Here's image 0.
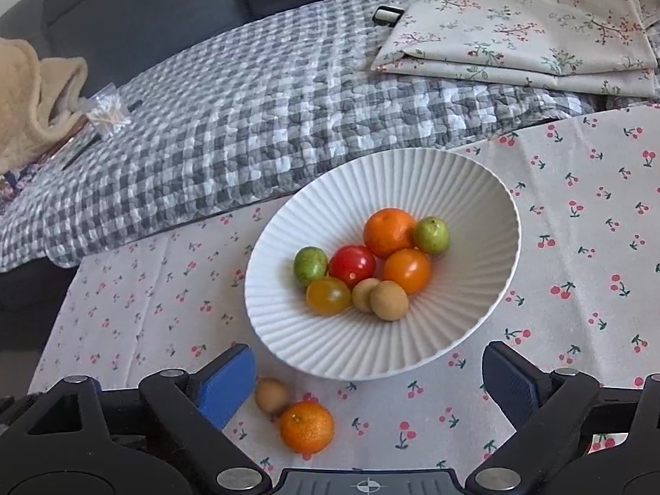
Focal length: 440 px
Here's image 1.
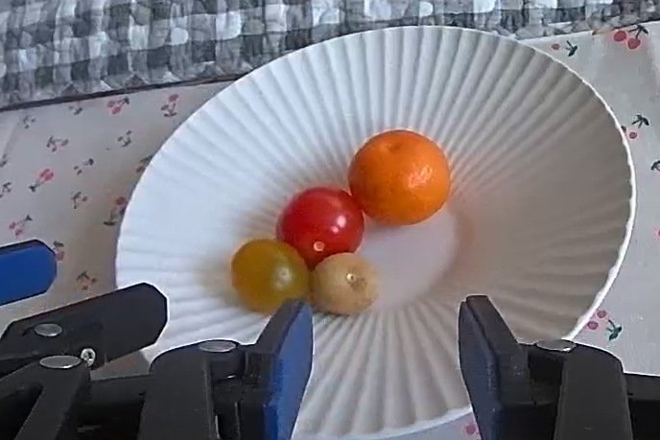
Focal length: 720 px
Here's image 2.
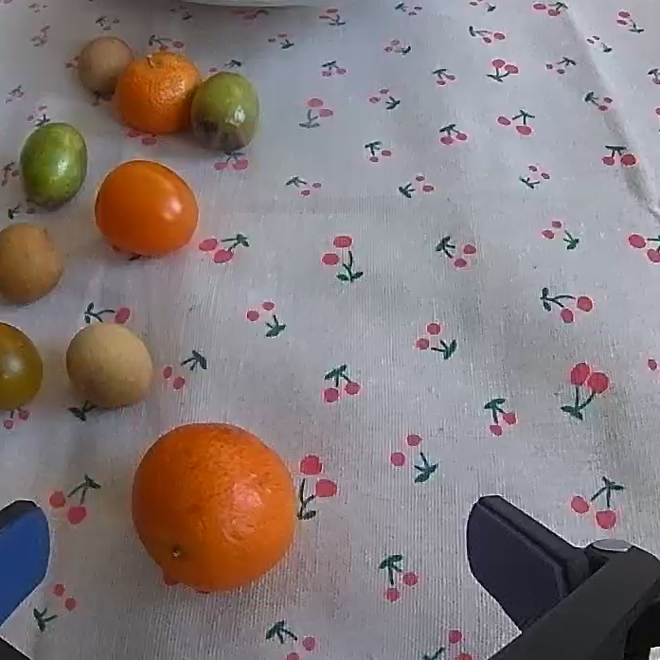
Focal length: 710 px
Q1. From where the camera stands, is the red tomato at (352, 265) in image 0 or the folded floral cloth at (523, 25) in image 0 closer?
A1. Pretty sure it's the red tomato.

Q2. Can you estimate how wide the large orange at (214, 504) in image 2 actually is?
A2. Maybe 4.2 cm.

